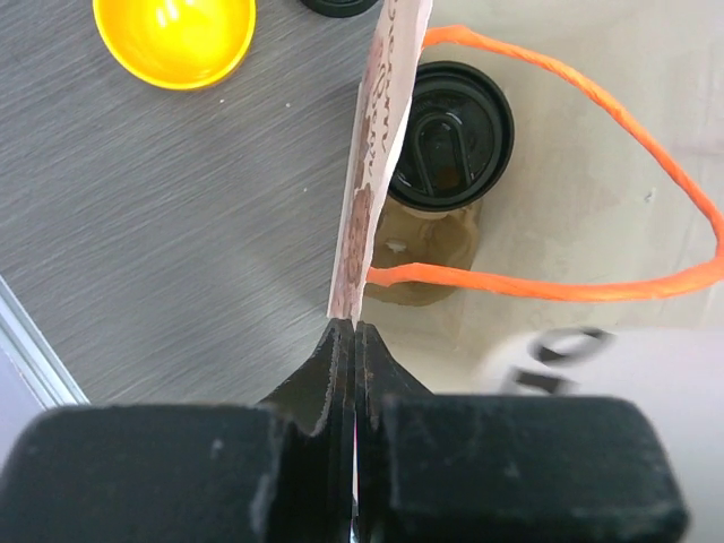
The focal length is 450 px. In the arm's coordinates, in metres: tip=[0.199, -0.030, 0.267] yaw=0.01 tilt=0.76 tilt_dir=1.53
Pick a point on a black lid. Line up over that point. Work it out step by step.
Black lid: pixel (458, 138)
Spot straight below the gripper: (341, 261)
Offset right in the picture ~ 0.071 m
Offset up in the picture ~ 0.086 m
Picture right, in the arm's axes = (cos(yaw), sin(yaw)) = (cos(0.01), sin(0.01)) = (1.000, 0.010)
Picture up, in the arm's axes = (-sin(yaw), cos(yaw)) = (-0.010, 1.000)
Move = offset right * picture right + offset up * picture up = 0.071 * (1.000, 0.010) + 0.086 * (-0.010, 1.000) = (0.070, 0.087) m
New position = tip + move = (0.199, -0.030) + (0.070, 0.087) = (0.269, 0.057) m
Length of the move = sqrt(0.070**2 + 0.087**2) = 0.112 m
Lined up already (within 0.02 m)? 0.112 >= 0.02, so no
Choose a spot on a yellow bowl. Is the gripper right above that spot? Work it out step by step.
Yellow bowl: pixel (177, 44)
Spot straight below the gripper: (341, 261)
Offset right in the picture ~ -0.130 m
Offset up in the picture ~ 0.175 m
Picture right, in the arm's axes = (cos(yaw), sin(yaw)) = (cos(0.01), sin(0.01)) = (1.000, 0.010)
Picture up, in the arm's axes = (-sin(yaw), cos(yaw)) = (-0.010, 1.000)
Move = offset right * picture right + offset up * picture up = -0.130 * (1.000, 0.010) + 0.175 * (-0.010, 1.000) = (-0.132, 0.174) m
New position = tip + move = (0.199, -0.030) + (-0.132, 0.174) = (0.067, 0.144) m
Length of the move = sqrt((-0.132)**2 + 0.174**2) = 0.218 m
Lined up (within 0.02 m)? 0.218 >= 0.02, so no
